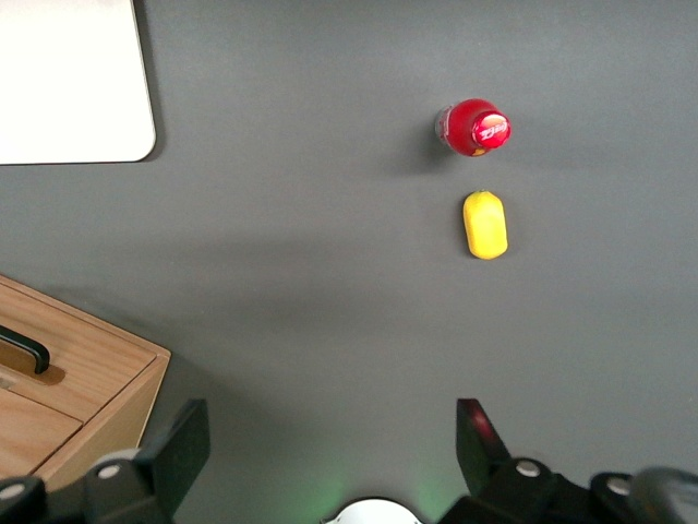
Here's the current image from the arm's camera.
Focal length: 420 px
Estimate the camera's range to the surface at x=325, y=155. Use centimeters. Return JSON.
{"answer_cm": 50.4}
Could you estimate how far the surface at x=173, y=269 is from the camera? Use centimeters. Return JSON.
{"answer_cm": 56.7}
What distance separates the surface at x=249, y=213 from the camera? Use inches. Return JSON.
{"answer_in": 21.0}
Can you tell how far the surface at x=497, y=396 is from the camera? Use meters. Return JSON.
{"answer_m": 0.592}
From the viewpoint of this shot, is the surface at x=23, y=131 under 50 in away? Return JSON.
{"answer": true}
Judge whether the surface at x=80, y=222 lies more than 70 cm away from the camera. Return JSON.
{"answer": false}
